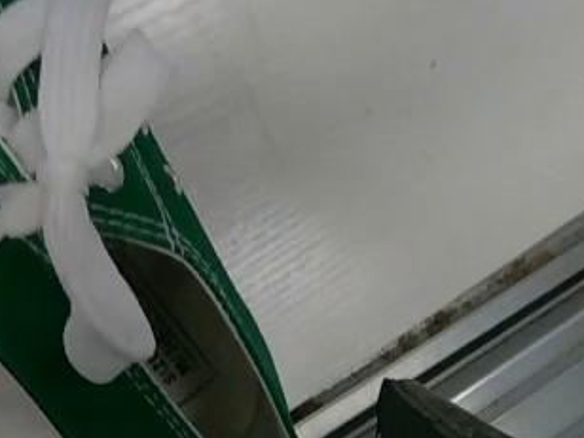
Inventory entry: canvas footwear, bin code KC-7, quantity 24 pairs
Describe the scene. A green canvas shoe with white laces tied in a bow is at the left, over a pale surface. Silvery metal rails run diagonally across the lower right, with a brownish, dirty-looking strip along their edge. A dark object pokes in at the bottom edge.
The surface at column 283, row 114 to the metal rail near column 579, row 281, how far? About 14.3 centimetres.
The metal rail near column 579, row 281 — depth? About 30.8 centimetres.
How far is it from the surface at column 190, row 59 over to the surface at column 459, row 110? About 10.0 centimetres.
What is the depth value of the surface at column 300, row 401? About 25.3 centimetres.
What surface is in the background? A pale, whitish flat surface
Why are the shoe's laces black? The laces aren't black; they're white.
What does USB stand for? Universal Serial Bus
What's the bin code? The bin code is KC-7.
